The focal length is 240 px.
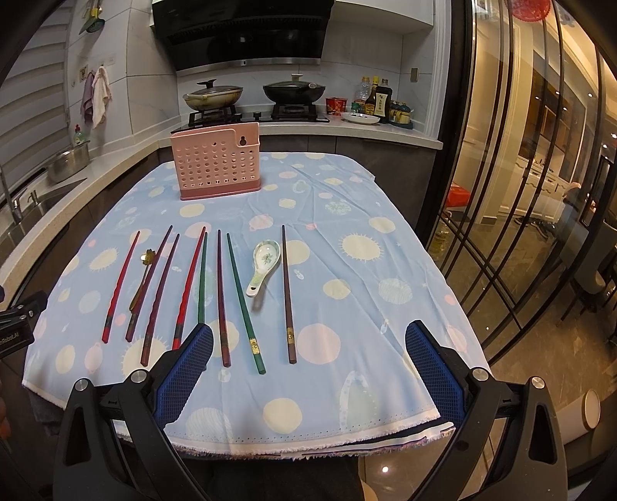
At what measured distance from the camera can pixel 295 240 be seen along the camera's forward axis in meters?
0.369

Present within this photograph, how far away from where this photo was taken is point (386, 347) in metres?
0.234

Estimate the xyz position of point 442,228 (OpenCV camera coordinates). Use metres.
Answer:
(0.741, -0.172, 1.187)

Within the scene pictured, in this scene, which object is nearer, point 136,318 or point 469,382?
point 469,382

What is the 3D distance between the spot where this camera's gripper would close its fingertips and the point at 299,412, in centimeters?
11.2

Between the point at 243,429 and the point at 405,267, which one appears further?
the point at 405,267

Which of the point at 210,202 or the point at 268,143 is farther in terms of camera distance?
the point at 268,143

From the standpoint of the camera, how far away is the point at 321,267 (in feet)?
1.076

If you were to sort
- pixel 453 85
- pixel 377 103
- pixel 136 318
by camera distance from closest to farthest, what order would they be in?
pixel 136 318 → pixel 453 85 → pixel 377 103

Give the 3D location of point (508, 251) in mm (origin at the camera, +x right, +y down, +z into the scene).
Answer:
(717, -29, 649)

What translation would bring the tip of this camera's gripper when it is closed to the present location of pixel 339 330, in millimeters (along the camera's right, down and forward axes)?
(31, 41, 122)

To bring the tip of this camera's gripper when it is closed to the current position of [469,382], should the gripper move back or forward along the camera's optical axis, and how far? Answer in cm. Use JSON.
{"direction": "back", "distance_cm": 6.6}

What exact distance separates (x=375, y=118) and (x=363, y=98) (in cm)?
34.3

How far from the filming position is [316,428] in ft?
0.558

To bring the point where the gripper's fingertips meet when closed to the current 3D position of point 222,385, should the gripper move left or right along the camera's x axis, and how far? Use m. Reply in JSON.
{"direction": "left", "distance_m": 0.084}

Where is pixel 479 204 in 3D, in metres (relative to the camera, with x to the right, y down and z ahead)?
(0.697, -0.227, 0.791)

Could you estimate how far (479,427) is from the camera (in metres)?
0.042

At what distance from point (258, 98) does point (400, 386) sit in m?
1.569

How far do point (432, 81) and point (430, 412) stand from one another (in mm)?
1322

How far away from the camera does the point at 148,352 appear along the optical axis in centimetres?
20.4

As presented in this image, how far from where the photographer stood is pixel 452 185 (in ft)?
3.489

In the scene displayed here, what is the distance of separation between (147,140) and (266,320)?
3.704 ft

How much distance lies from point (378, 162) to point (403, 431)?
1.051 metres

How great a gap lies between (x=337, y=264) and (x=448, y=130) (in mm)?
1063

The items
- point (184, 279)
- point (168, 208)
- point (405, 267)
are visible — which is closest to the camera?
point (184, 279)

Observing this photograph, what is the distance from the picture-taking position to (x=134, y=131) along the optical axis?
2.504 ft

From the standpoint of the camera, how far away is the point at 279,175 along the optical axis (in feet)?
1.861
